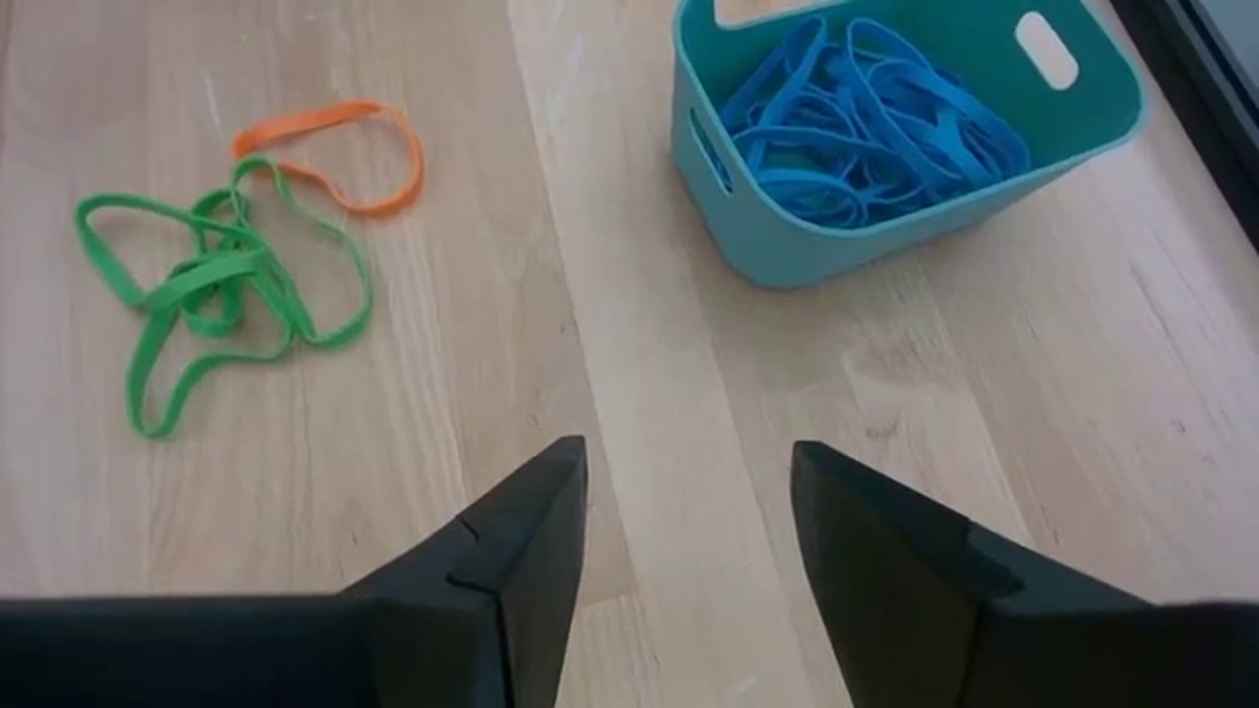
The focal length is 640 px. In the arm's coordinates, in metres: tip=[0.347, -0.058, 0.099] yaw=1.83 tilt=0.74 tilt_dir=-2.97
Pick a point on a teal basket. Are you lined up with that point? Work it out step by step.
Teal basket: at (1077, 118)
Spot straight below the gripper: (637, 535)
Error right in the image ≈ 0.160 m
Error up in the image ≈ 0.146 m
Image right, in the arm's axes = (cos(yaw), sin(yaw)) = (cos(1.83), sin(1.83)) = (-0.256, 0.967)
Image up, in the arm's axes = (-sin(yaw), cos(yaw)) = (-0.967, -0.256)
Move = error right · image right + error up · image up = 0.160 · (-0.256, 0.967) + 0.146 · (-0.967, -0.256) = (-0.182, 0.117) m
New position = tip + move = (0.347, -0.058) + (-0.182, 0.117) = (0.165, 0.059) m
Length of the move = √((-0.182)² + 0.117²) = 0.216 m
Lined up (within 0.02 m)? 0.216 ≥ 0.02, so no
